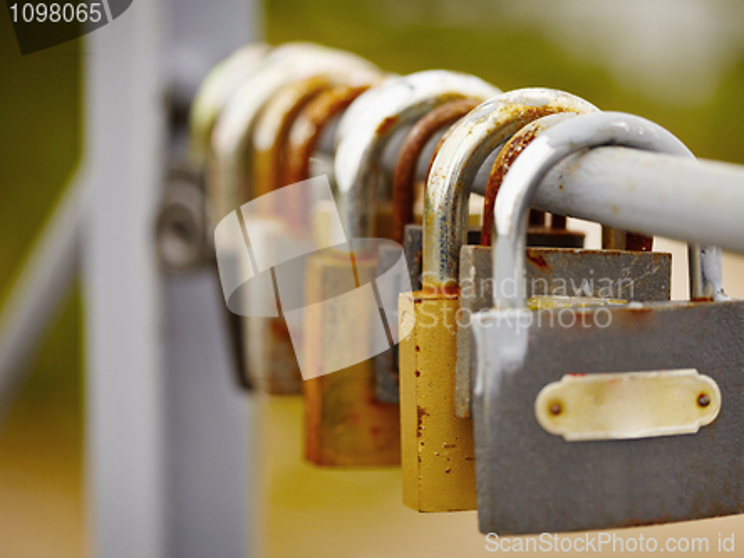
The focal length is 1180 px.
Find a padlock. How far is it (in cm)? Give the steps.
Location: (439, 304)
Edges: (413, 508), (490, 99)
Span in the image = √((490 − 413)² + (508 − 99)²) = 416 px
True span ≈ 9.7 cm
Distance from the camera = focal length × true span / span in the image = 1180 × 9.7 / 416 = 27.5 cm
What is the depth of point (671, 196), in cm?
21.6
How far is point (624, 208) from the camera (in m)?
0.22
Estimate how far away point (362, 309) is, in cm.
34.5
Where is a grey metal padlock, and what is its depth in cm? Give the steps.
Location: (607, 384)
Edges: (570, 119), (627, 525)
Span in the image = √((627 − 570)² + (525 − 119)²) = 410 px
True span ≈ 8.7 cm
Distance from the camera = focal length × true span / span in the image = 1180 × 8.7 / 410 = 25.0 cm
